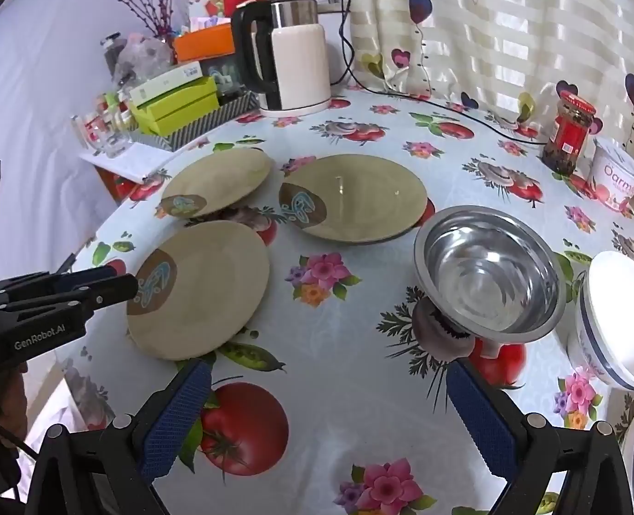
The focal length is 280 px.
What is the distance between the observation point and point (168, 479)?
134 mm

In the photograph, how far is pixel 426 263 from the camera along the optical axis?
0.19 meters

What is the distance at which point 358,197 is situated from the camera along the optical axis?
0.29 metres

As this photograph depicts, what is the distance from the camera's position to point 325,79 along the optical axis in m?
0.46

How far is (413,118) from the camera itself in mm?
441

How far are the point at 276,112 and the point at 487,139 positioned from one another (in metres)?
0.38

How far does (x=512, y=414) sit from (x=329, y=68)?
0.73 meters

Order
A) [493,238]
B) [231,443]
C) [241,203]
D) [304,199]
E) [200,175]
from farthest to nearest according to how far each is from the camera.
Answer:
[200,175] → [241,203] → [304,199] → [493,238] → [231,443]

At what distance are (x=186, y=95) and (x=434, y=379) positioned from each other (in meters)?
0.60

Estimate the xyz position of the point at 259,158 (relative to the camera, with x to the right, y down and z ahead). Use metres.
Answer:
(-0.075, -0.129, 0.350)

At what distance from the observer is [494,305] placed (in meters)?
0.20

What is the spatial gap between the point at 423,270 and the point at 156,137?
1.797ft

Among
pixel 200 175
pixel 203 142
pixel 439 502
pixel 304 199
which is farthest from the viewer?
pixel 203 142

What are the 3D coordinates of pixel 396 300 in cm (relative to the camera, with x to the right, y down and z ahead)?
(6.1, 3.3, 21.2)

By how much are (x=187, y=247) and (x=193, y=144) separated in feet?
1.03

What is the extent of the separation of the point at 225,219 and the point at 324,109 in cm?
33.0

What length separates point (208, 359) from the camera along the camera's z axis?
0.648ft

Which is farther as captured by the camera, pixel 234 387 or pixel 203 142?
pixel 203 142

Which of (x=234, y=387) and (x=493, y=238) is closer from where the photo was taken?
(x=234, y=387)

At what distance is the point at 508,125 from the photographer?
430mm

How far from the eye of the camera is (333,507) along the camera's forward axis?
0.397ft

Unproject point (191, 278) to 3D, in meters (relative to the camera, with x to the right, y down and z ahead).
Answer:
(-0.119, 0.019, 0.248)

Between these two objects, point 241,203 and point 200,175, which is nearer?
point 241,203
